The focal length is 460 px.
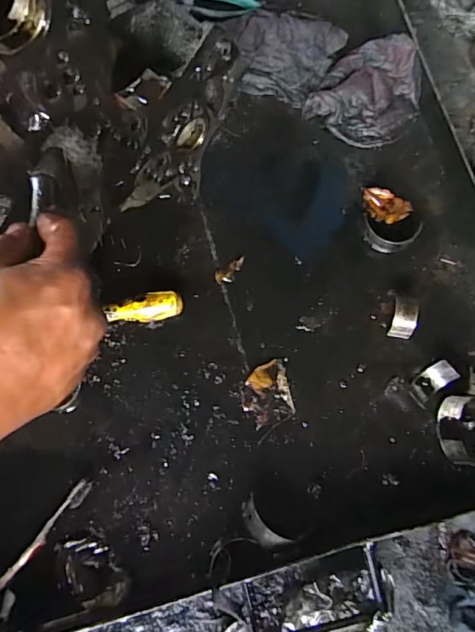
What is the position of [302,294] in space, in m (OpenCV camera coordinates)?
(0.077, -0.026, 0.554)

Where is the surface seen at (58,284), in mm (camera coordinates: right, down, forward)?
(-86, -15, 221)

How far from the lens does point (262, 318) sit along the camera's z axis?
0.545 metres

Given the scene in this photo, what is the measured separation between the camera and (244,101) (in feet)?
2.041

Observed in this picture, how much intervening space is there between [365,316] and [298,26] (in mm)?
398

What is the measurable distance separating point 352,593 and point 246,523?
125mm

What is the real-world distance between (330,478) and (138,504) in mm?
207

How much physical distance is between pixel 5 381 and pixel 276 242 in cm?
41.5

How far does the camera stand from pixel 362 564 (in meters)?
0.466

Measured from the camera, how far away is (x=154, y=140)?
1.386 ft

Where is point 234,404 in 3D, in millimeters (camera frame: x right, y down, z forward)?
(-3, 100, 519)

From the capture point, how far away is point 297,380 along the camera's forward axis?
1.726ft

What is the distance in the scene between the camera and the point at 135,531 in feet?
1.577

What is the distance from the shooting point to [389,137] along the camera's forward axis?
2.015 ft

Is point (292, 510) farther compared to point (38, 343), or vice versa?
point (292, 510)

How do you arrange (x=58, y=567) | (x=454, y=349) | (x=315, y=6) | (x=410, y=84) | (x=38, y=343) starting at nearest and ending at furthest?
(x=38, y=343), (x=58, y=567), (x=454, y=349), (x=410, y=84), (x=315, y=6)

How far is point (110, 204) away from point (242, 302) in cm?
18.7

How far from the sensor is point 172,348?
535 mm

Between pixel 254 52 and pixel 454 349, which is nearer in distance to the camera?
pixel 454 349

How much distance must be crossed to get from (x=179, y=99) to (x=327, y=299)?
0.275m

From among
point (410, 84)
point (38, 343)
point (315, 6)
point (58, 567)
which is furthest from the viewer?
point (315, 6)

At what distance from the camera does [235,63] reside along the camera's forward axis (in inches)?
17.14
